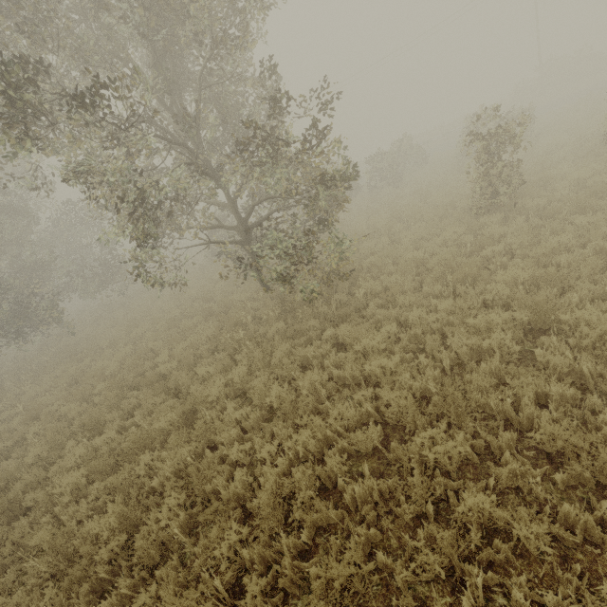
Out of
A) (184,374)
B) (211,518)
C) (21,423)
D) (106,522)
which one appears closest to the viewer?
(211,518)

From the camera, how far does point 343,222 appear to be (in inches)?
673

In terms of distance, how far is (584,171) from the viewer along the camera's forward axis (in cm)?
975

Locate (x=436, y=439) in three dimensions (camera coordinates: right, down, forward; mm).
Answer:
(1791, 1829, 4078)

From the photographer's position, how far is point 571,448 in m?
3.41

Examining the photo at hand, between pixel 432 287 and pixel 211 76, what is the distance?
31.5ft

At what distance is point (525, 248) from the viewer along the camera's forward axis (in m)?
7.62

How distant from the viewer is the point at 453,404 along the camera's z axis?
175 inches

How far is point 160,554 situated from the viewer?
448cm

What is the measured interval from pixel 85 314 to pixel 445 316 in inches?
1025

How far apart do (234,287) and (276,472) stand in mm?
10670

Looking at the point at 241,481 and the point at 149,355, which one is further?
the point at 149,355

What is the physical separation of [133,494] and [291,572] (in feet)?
10.7

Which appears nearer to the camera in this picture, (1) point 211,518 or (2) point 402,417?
(1) point 211,518

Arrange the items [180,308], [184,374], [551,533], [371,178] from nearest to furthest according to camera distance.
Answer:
[551,533] < [184,374] < [180,308] < [371,178]

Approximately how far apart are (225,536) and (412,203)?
15171 millimetres

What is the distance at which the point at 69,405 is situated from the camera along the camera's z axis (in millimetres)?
9648

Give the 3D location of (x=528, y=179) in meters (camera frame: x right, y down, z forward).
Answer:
(8.29, -4.56, 11.17)

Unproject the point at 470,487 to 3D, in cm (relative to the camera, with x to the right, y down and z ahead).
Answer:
(200, 220, 362)

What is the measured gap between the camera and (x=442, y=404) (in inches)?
170

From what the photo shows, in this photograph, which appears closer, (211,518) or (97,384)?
(211,518)
